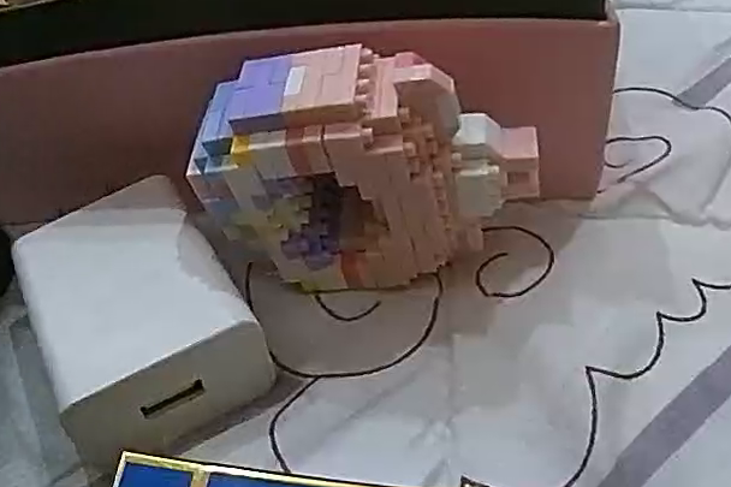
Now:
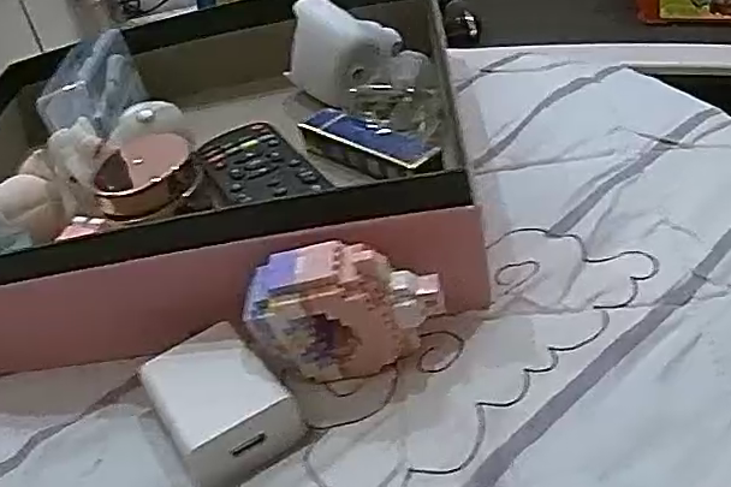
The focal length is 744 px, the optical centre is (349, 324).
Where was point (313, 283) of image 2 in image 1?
[316, 113]
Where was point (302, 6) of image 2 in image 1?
out of view
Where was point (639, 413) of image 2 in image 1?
out of view
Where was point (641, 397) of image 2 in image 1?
out of view
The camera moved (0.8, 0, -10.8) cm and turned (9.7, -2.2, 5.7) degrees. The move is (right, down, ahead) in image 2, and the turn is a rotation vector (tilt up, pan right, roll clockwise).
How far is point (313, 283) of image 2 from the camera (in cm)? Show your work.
In image 1: (316, 113)
Lens distortion: small
Corrected for the turn = (316, 113) rotated by (-9.7, 2.2, -5.7) degrees = (331, 247)
Shift in y = 247 - 283 = -36 px
Pixels from centre = 247 - 324 = -77 px
Depth = (focal length * move down - pixels from centre * move ahead) / shift = (744 * 0 - (-77) * (-10.8)) / (-36) = (0 - 831.6) / (-36) = -831.6 / (-36) = 23.1 cm
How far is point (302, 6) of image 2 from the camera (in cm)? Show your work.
In image 1: out of view, so can't triangulate
Depth by eye ~ 37.7 cm
